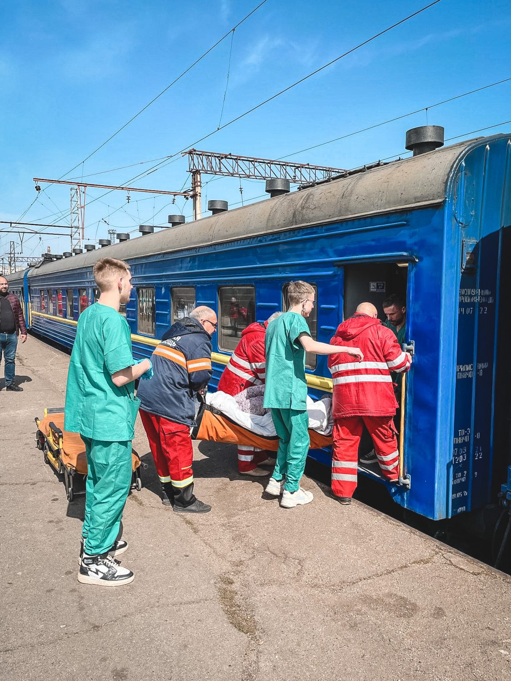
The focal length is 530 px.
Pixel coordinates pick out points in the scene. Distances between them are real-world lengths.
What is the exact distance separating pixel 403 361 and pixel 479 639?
1.80 metres

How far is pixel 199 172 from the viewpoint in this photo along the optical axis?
21000 mm

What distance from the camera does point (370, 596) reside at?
3189mm

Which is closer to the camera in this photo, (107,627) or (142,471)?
(107,627)

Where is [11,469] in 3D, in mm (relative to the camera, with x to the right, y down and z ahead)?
(-2522, 1336, 5516)

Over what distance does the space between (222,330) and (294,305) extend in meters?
2.41

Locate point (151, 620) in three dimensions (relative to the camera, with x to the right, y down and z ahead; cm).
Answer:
(-57, 154, 294)

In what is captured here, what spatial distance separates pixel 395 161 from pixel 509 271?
4.34 ft

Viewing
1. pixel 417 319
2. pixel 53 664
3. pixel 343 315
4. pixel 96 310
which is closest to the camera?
pixel 53 664

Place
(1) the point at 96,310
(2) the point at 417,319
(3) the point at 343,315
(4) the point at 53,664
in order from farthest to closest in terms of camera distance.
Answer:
(3) the point at 343,315 → (2) the point at 417,319 → (1) the point at 96,310 → (4) the point at 53,664

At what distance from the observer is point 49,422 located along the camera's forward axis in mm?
5598

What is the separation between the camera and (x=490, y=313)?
4.04 m

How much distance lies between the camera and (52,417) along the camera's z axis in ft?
19.8

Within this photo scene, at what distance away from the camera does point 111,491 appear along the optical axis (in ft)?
10.7

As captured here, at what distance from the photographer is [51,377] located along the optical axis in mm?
11430

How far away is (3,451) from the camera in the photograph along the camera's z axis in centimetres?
612

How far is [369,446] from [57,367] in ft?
32.8

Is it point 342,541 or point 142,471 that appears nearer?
point 342,541

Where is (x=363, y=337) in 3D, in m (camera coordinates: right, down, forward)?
(0.84, -0.02, 4.14)

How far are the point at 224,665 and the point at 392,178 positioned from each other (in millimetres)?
3470

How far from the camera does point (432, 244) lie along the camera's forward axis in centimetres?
371

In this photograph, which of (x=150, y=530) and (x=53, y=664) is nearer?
(x=53, y=664)

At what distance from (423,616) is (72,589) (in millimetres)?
2077
